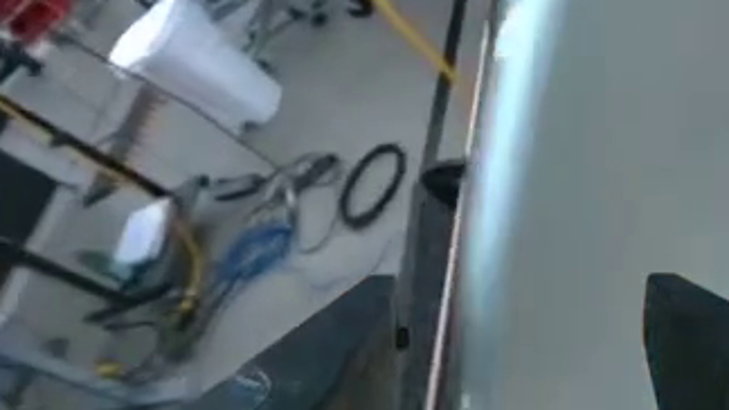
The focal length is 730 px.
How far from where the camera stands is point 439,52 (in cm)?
253.1

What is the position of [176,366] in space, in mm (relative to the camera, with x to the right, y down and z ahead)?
(-664, 578, 2765)

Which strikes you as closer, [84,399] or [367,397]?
[367,397]

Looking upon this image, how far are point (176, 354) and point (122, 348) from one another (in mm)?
444

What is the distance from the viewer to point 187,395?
2.597 m

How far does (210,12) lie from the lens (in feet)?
11.137

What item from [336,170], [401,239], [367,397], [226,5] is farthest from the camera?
[226,5]

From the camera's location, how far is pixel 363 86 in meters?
2.838

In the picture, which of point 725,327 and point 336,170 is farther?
point 336,170

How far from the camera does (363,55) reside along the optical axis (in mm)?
2974

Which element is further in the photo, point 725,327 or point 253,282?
point 253,282

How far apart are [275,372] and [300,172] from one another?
108.26 inches

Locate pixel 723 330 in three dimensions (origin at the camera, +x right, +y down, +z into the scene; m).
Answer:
(0.042, 0.015, 0.080)

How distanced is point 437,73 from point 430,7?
0.356 m

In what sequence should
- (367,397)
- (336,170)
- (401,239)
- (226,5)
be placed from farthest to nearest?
(226,5) → (336,170) → (401,239) → (367,397)

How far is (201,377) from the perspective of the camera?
2602mm

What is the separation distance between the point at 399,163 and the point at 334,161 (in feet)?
1.314

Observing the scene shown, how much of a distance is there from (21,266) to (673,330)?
309.5 cm

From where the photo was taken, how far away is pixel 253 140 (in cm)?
332.9

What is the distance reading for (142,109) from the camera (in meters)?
3.818

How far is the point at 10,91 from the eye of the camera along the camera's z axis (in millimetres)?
2820

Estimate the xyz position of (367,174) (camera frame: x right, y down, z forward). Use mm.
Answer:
(19, -104, 2485)

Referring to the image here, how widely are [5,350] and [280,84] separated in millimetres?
1554
